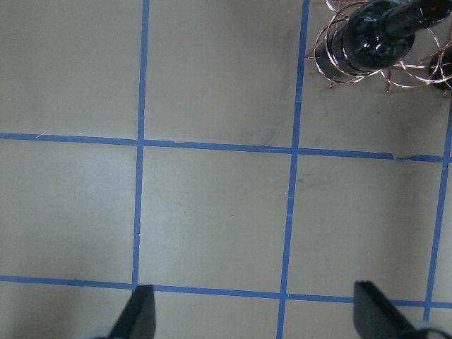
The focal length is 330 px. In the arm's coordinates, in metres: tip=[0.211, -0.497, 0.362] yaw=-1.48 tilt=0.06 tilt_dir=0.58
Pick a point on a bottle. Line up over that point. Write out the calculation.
Bottle: pixel (369, 42)
Spot straight below the gripper: (242, 196)
Gap right in the picture ≈ 0.129 m
Gap up in the picture ≈ 0.179 m
Picture right, in the arm's axes = (cos(yaw), sin(yaw)) = (cos(-1.48), sin(-1.48)) = (0.091, -0.996)
Picture up, in the arm's axes = (-sin(yaw), cos(yaw)) = (0.996, 0.091)
Move = gap right × picture right + gap up × picture up = 0.129 × (0.091, -0.996) + 0.179 × (0.996, 0.091) = (0.190, -0.112) m
New position = tip + move = (0.211, -0.497) + (0.190, -0.112) = (0.401, -0.609) m
Distance to move = √(0.190² + (-0.112)²) = 0.221 m
Lined up to begin with (within 0.02 m)? 0.221 ≥ 0.02, so no
